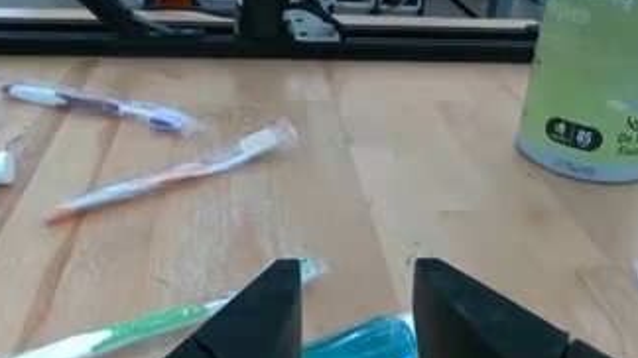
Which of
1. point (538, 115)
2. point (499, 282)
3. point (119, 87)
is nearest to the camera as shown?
point (499, 282)

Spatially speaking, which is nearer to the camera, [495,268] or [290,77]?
[495,268]

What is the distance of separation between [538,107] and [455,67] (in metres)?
0.22

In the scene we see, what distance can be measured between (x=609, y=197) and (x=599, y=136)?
0.04m

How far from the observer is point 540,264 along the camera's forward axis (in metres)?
0.39

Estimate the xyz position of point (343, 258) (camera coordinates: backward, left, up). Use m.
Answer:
(-0.383, -0.014, -0.048)

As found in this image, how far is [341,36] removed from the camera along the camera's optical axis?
2.308 feet

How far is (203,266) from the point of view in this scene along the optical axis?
36.8 centimetres

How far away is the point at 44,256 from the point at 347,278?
176mm

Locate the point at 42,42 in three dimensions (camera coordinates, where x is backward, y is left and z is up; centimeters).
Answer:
(-65.8, 29.1, 14.4)

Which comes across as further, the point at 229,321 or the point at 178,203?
the point at 178,203

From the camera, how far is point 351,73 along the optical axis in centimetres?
66.5

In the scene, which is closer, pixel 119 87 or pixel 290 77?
pixel 119 87

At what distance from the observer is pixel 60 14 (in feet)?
2.38

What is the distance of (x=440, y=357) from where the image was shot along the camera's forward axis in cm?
9.2

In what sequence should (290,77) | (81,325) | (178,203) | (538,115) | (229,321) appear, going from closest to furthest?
1. (229,321)
2. (81,325)
3. (178,203)
4. (538,115)
5. (290,77)

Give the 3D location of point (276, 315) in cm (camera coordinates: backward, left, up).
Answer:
(-8.2, 0.5, -1.7)

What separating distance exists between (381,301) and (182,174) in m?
0.18

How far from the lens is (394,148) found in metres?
0.52

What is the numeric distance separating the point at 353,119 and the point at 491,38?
0.899 feet

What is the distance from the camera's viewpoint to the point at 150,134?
20.27 inches

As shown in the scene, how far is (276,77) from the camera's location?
64.7 cm

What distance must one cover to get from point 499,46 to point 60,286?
55.4 centimetres
